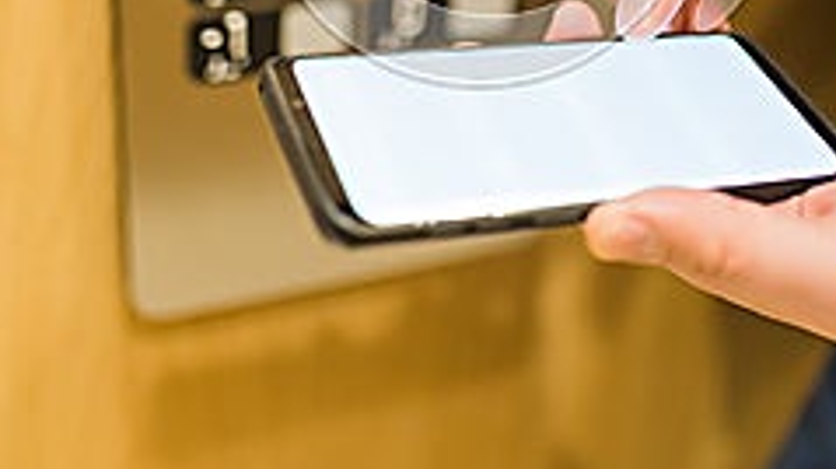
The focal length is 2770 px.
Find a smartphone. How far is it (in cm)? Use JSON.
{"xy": [536, 131], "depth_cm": 77.9}
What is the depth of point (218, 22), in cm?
85.0
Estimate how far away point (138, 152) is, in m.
0.86
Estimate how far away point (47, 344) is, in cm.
86.6
